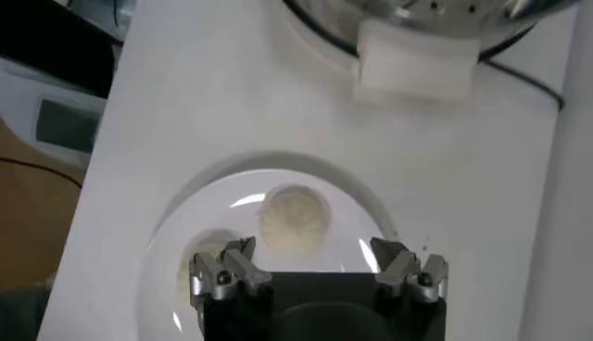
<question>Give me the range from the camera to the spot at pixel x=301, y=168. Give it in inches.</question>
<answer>15.5</answer>
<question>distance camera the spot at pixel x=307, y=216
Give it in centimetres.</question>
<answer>37.5</answer>
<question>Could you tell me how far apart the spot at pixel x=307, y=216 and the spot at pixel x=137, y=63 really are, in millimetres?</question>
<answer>292</answer>
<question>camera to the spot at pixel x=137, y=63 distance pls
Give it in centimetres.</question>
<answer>38.8</answer>
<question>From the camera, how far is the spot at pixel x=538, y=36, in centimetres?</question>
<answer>42.3</answer>
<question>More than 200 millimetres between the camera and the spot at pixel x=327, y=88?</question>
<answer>Yes</answer>
